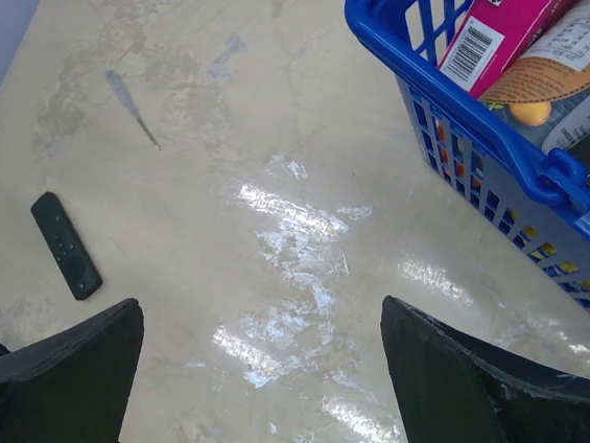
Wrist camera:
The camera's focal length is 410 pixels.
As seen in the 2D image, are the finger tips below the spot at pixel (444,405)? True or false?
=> False
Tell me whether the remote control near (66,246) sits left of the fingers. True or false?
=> True
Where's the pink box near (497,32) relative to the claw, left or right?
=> right
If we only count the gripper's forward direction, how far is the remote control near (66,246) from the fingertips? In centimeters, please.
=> 24.5
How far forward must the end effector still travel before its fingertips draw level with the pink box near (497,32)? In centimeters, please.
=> 17.0
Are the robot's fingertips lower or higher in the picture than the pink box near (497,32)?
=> Lower
